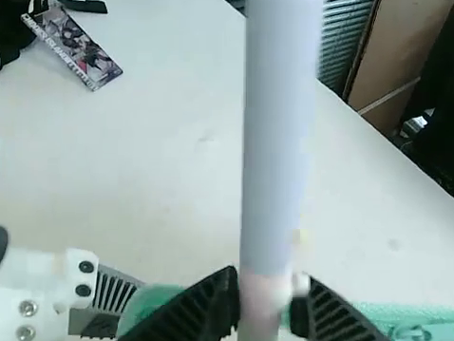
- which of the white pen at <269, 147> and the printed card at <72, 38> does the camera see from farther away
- The printed card is deeper.
